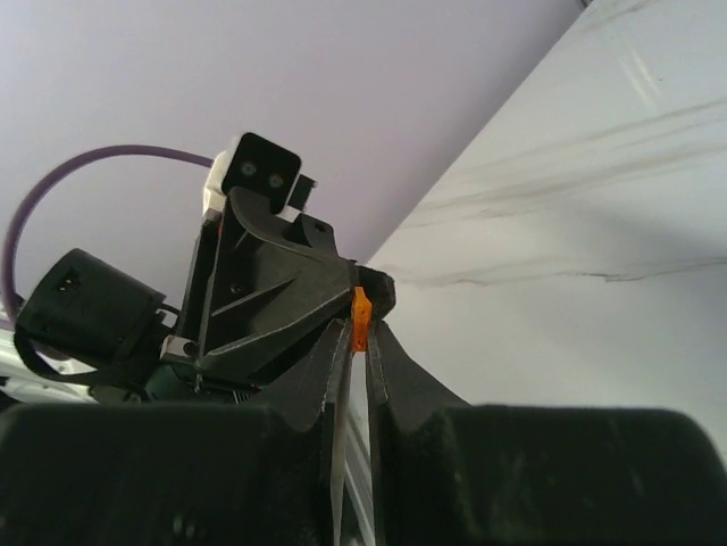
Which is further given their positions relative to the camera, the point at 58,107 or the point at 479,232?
the point at 58,107

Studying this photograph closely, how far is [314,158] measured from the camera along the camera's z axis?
0.722 metres

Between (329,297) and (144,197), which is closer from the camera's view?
(329,297)

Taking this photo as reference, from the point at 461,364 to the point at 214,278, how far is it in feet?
0.980

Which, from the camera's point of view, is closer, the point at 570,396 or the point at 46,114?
the point at 570,396

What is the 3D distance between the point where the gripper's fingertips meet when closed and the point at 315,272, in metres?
0.025

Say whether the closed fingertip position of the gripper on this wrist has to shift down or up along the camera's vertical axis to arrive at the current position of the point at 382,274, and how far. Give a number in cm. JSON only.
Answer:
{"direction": "up", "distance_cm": 1.8}

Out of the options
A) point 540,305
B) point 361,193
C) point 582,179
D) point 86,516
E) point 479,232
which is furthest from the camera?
point 361,193

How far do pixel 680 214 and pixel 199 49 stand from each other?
61.2cm

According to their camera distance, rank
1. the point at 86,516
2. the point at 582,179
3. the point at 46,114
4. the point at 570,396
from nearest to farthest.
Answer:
1. the point at 86,516
2. the point at 570,396
3. the point at 582,179
4. the point at 46,114

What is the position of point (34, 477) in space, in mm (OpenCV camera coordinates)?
(-23, 14, 30)

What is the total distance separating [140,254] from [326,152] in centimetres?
34.9

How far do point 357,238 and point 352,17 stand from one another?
1.135 ft

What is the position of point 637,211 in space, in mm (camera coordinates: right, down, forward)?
(237, -57, 386)

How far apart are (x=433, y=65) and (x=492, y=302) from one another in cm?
43.7

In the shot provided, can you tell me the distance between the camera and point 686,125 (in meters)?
0.401

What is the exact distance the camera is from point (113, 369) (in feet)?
0.818

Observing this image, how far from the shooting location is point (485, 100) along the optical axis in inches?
29.39

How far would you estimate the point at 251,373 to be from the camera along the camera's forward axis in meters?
0.179

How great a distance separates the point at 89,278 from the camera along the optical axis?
245 millimetres

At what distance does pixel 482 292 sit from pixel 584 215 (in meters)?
0.125

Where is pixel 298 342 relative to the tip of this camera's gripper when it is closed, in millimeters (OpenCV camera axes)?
(-20, 7, 21)

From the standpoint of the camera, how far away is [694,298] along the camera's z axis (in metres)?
0.307

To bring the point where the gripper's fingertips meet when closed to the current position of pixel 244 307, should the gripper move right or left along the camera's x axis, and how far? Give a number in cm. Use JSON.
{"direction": "left", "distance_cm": 4.4}

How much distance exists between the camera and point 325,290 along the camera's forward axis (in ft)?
0.492

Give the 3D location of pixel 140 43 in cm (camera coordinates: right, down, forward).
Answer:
(-30.6, -31.3, 59.6)

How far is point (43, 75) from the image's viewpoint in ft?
1.925
